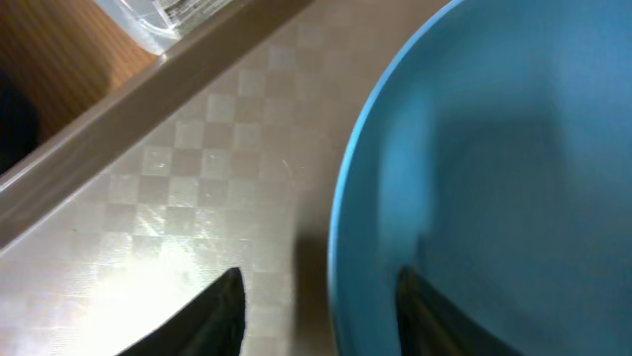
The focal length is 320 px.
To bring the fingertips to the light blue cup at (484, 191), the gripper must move 7 centimeters right, 1 centimeter up and 5 centimeters forward.
